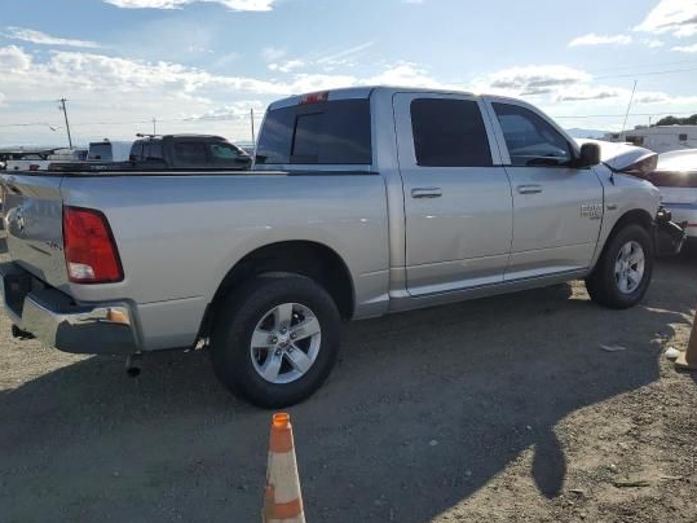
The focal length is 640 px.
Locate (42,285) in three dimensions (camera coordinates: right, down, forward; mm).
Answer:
(-1829, 142, 3844)

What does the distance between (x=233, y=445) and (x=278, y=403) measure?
45cm

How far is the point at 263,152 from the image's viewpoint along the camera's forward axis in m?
5.52

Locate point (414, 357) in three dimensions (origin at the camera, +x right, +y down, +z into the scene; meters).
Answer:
(0.50, 0.74, 4.92)

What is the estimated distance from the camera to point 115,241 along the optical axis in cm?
326

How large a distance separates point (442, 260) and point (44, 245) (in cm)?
259

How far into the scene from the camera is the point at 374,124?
4.47 metres

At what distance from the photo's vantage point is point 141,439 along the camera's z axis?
3675mm

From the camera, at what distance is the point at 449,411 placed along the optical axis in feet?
13.0

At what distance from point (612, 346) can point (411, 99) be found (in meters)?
2.51

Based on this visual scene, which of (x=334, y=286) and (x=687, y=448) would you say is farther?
(x=334, y=286)

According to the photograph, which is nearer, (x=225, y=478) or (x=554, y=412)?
(x=225, y=478)

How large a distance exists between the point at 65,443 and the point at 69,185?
146 cm

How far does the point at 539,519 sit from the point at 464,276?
2.23 m

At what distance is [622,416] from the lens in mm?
3867

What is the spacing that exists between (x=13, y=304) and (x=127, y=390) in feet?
2.99

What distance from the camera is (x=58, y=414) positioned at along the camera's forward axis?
3.99 m

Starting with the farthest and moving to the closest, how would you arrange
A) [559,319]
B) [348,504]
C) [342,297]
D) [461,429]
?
1. [559,319]
2. [342,297]
3. [461,429]
4. [348,504]

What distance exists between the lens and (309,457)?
3.43m

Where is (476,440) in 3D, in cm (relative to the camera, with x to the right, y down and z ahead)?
(71, 100, 358)

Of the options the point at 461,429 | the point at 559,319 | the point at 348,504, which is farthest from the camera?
the point at 559,319

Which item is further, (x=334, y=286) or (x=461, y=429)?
(x=334, y=286)

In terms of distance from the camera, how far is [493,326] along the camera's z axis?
567cm
